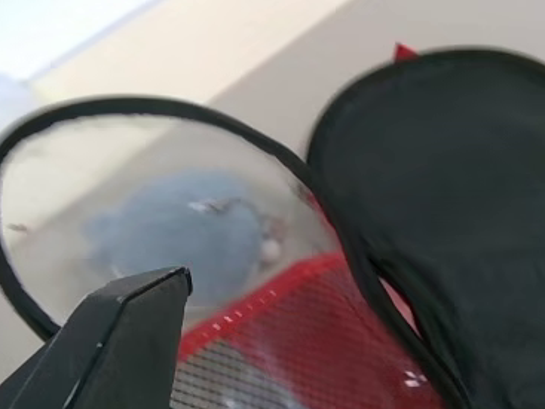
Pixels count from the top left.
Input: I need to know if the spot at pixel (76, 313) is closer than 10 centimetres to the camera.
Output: yep
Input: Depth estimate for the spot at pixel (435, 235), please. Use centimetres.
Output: approx. 28.9 centimetres
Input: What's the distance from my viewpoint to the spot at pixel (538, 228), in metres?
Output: approx. 0.277 metres
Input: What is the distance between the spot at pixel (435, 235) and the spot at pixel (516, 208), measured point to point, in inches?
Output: approx. 1.7 inches
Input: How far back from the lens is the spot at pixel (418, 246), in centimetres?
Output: approx. 28.7 centimetres
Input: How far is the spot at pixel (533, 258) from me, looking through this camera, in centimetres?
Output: approx. 26.9 centimetres
